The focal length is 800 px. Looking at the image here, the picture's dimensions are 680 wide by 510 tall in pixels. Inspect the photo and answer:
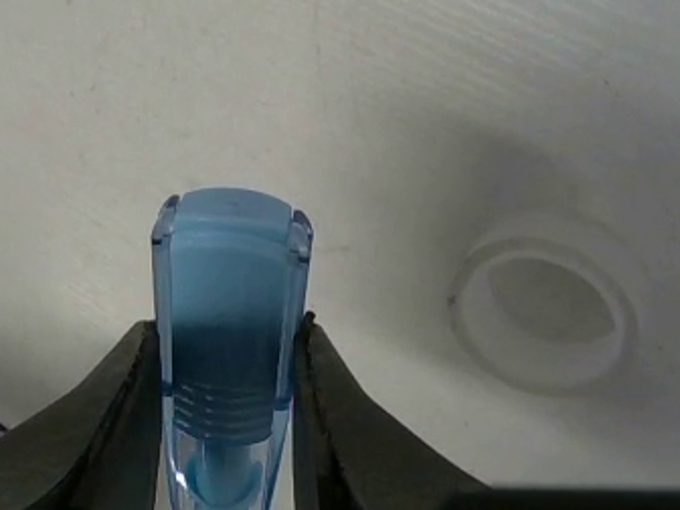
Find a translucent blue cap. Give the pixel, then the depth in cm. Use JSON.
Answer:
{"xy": [227, 336], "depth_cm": 13.6}

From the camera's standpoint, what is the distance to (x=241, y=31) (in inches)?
9.38

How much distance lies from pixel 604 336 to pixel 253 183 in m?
0.118

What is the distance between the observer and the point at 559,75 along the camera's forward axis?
203mm

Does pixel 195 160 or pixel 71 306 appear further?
pixel 71 306

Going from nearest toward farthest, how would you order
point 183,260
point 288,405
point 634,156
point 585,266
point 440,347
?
point 183,260 → point 288,405 → point 634,156 → point 585,266 → point 440,347

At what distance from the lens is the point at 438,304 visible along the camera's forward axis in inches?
10.02

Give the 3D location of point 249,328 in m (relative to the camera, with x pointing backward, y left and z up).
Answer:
(-0.135, 0.016, -0.013)

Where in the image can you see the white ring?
[543, 308]

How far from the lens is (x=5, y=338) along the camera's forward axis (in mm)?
386

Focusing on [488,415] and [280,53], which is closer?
[280,53]

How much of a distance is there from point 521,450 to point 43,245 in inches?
8.31

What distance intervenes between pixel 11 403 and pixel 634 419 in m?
0.317

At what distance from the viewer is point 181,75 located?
257 millimetres

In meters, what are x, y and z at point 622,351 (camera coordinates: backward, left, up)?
(-0.233, -0.080, -0.027)

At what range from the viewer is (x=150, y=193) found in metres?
0.289

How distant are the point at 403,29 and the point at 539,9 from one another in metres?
0.036

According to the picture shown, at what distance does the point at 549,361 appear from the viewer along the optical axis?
0.806 feet

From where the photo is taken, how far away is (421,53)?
0.710 feet
